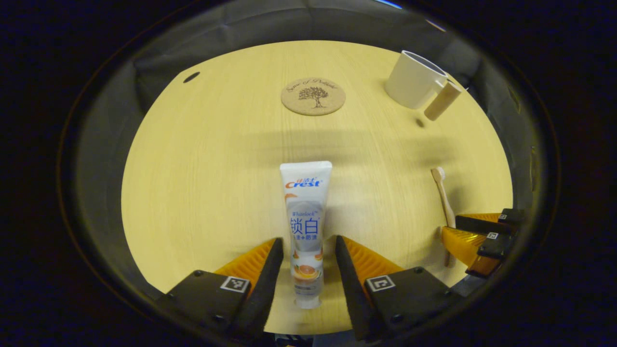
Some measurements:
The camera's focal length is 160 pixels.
what depth is point (377,161) at
[m] 0.175m
what is distance of the coaster near (313,96) to the camera
[m] 0.201m
How far is the cup near (414,79) from where the picture was taken? [m] 0.141m
Can you tell how far point (235,214) is from the camera? [m] 0.159m
What's the range from the camera to point (415,185)? [m] 0.166m
Let me know the depth of point (367,112). [m] 0.196m
